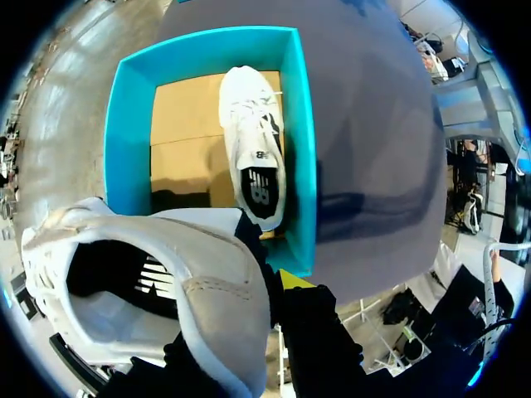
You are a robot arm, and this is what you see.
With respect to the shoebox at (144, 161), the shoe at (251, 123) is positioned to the right in the frame.
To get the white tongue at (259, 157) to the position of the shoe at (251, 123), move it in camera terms 1.1 centimetres left, 5.1 centimetres up and 0.6 centimetres forward.
